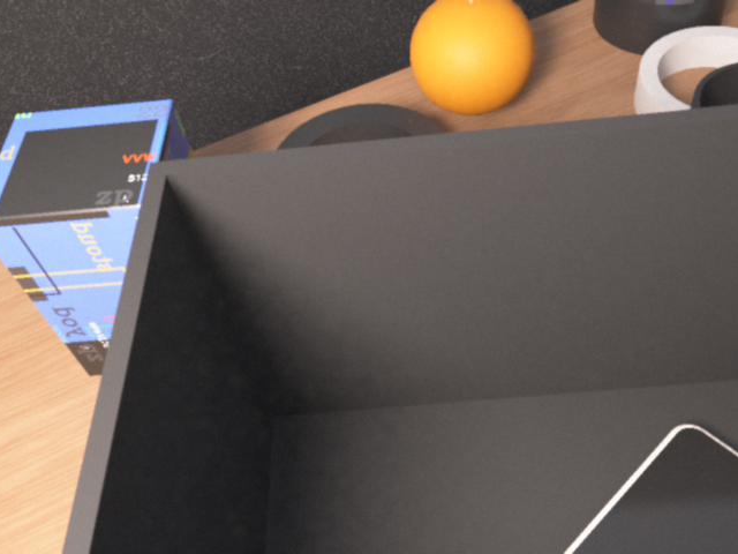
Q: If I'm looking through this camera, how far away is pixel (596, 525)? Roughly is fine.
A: I'd estimate 332 millimetres.
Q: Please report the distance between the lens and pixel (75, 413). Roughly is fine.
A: Roughly 413 millimetres from the viewpoint.
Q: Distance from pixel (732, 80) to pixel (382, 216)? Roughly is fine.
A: About 237 millimetres, straight-line.
